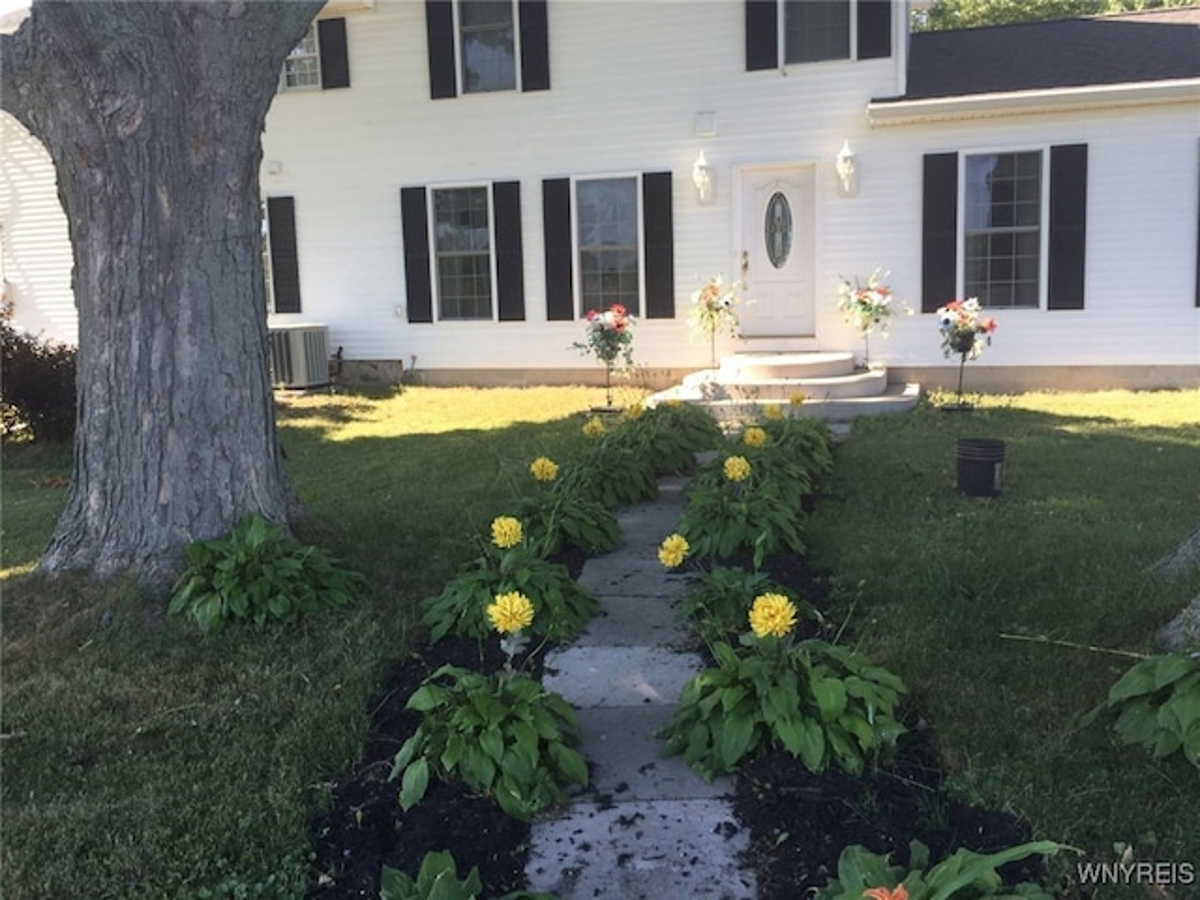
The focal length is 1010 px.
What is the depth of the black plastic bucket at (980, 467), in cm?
571.1
